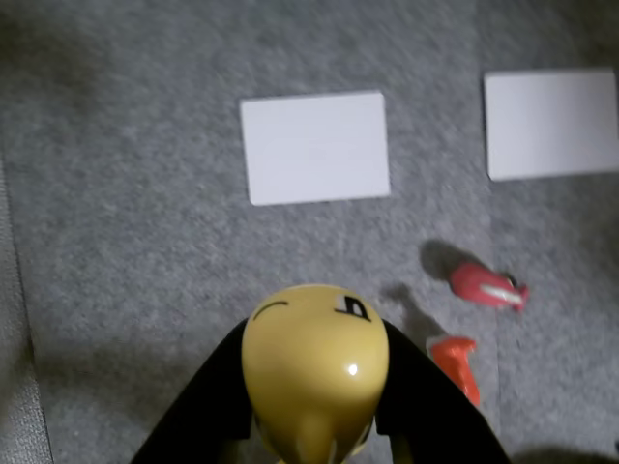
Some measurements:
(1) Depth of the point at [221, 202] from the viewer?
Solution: It's roughly 27.6 cm from the lens.
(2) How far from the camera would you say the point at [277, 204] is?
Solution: The depth is 27.8 cm.
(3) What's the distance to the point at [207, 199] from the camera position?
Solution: 27.6 cm.
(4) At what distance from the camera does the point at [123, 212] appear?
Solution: Its depth is about 27.4 cm.
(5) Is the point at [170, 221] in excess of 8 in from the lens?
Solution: Yes
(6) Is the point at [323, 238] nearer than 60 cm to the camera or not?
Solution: Yes
